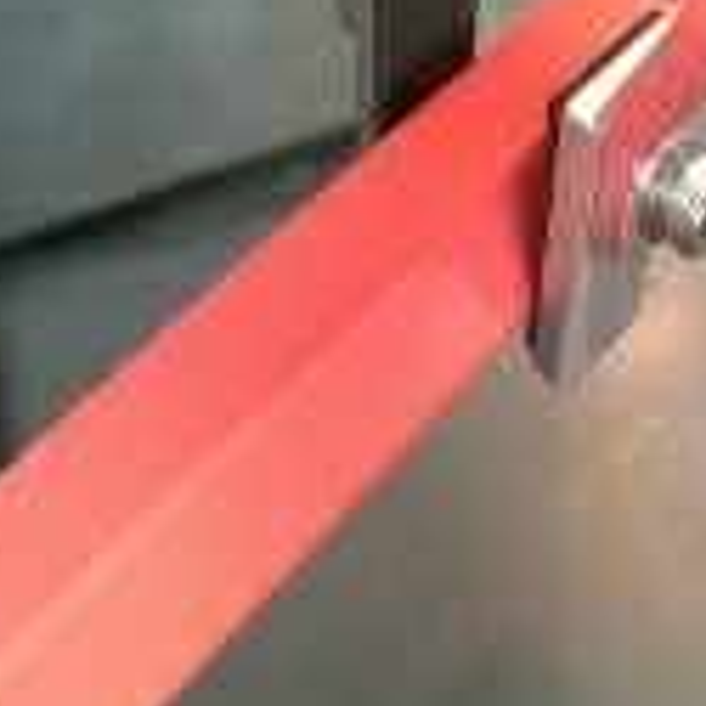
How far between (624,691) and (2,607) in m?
0.154

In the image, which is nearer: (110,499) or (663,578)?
(110,499)

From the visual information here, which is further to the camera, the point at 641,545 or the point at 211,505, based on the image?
the point at 641,545

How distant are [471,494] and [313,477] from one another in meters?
0.120

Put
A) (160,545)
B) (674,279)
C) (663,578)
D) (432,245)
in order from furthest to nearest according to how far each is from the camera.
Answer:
(674,279)
(663,578)
(432,245)
(160,545)

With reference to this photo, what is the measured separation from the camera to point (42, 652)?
0.101m

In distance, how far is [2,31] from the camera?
27.0 centimetres

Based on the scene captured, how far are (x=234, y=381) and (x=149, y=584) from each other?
0.022m

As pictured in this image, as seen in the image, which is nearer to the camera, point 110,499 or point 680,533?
point 110,499

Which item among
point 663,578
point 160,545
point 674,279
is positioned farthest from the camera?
point 674,279

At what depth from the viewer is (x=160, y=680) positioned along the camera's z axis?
0.114 metres

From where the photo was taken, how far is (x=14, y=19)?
0.888ft

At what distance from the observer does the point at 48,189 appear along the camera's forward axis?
0.276 meters

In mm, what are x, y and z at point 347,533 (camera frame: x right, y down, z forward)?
(-1, 37, 242)

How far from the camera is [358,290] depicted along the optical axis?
0.125 meters

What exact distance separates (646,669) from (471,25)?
4.98 inches

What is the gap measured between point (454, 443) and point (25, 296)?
134 millimetres

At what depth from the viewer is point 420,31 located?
0.477ft

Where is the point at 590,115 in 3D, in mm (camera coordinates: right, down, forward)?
(31, -23, 115)

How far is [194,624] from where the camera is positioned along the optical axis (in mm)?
114

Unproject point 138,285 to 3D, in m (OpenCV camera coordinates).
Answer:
(-0.064, -0.015, 0.276)

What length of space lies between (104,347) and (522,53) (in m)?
0.159

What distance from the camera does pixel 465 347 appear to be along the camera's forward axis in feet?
0.446
